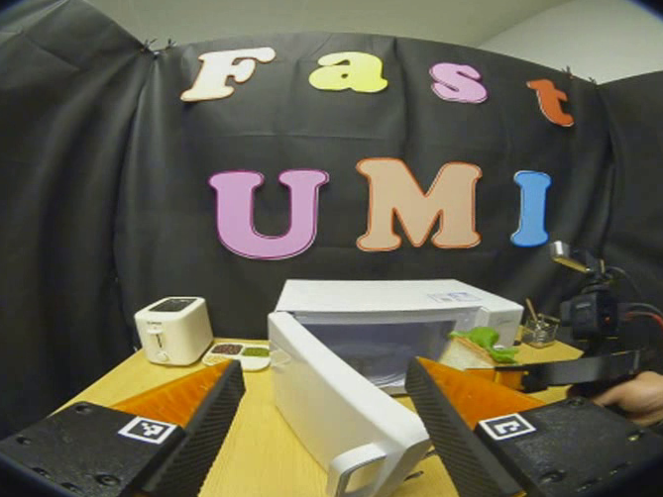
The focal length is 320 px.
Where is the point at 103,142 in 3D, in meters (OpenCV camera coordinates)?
(-0.625, -0.332, 0.658)

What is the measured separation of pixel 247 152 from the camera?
2.549 feet

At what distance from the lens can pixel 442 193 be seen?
0.808m

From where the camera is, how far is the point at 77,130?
56.1cm

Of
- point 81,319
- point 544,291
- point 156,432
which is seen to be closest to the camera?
point 156,432

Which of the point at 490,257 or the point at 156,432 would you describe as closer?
the point at 156,432

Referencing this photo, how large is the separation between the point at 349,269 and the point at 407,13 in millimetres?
1267

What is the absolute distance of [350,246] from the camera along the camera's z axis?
2.645ft

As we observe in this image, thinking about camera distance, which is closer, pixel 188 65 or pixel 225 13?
pixel 188 65

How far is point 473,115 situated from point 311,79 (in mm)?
480

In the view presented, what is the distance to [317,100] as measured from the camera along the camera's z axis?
0.767m

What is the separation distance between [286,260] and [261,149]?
0.338 metres

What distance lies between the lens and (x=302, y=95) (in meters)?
0.764

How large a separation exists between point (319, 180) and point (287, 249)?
0.216 m

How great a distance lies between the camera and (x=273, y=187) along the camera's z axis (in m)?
0.786

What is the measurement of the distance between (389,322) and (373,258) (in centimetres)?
35.7

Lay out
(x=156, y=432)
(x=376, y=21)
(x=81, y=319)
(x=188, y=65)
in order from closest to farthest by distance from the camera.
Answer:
(x=156, y=432) < (x=81, y=319) < (x=188, y=65) < (x=376, y=21)

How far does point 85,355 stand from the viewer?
62.7 cm

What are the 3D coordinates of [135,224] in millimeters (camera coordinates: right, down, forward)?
(-544, -76, 757)

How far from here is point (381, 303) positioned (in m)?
0.510

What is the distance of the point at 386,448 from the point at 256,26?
1472mm

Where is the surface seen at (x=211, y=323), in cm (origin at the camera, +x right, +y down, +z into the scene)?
(-33.5, 24.0, 82.1)

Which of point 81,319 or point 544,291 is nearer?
point 81,319
